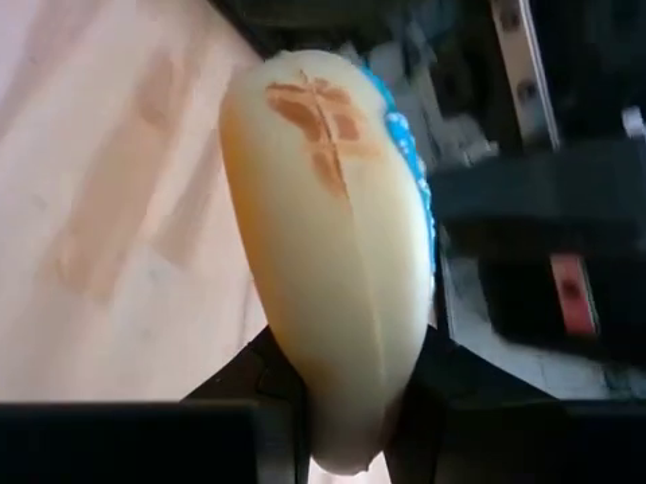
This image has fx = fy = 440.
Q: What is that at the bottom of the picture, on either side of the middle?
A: The gripper's black jaws
Q: Estimate how far from the lens the point at pixel (335, 227) is.
A: ~0.066 meters
Q: How far is the spot at (176, 66) from me, looking through this camera?
A: ~0.350 meters
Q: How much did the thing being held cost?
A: I can't tell that from a photo.
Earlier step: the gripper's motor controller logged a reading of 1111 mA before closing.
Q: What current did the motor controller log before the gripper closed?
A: 1111 mA
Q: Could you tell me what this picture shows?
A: A dark gripper holds a smooth, cream-coloured rounded object with brown marks and a blue edge, above a pale wooden surface with blurry dark equipment to the right.
Q: is the camera less than 0.04 meters away from the spot at (300, 416)
A: No
